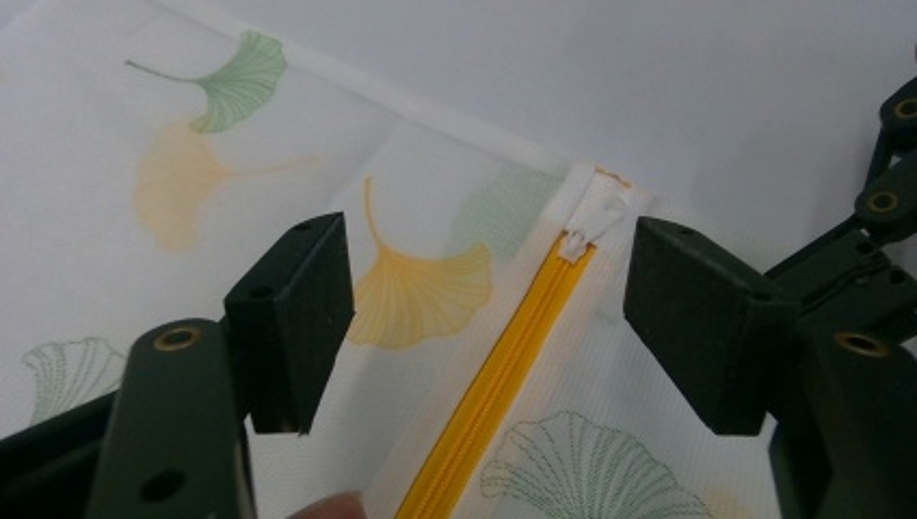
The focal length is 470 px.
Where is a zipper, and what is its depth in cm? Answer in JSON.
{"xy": [437, 489], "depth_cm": 11.5}
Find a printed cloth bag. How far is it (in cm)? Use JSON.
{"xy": [195, 135], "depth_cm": 16.8}
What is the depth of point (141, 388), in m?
0.061
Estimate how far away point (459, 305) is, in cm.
13.9
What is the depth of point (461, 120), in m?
0.175
